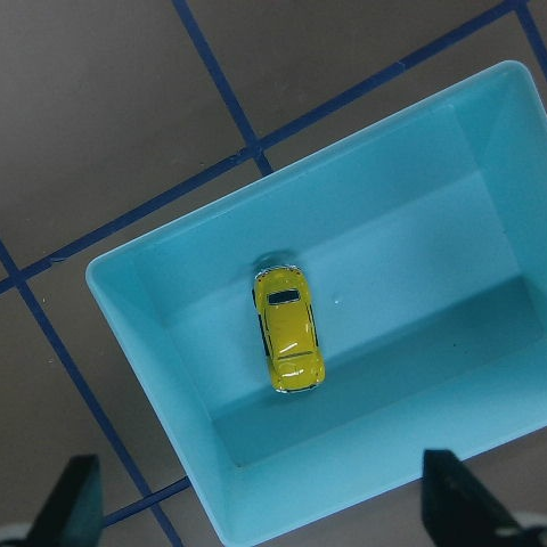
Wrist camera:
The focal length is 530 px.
(1) Estimate depth: the yellow beetle car at pixel (x=280, y=295). (Unit: meters) Reply in plain English.
Solution: I'd estimate 0.431 meters.
(2) In image terms, is the yellow beetle car at pixel (x=280, y=295) left of the end effector? (yes/no)
Solution: No.
(3) up or down in the picture so the gripper points at the yellow beetle car at pixel (x=280, y=295)
Reply in plain English.
Solution: Up, in its own frame.
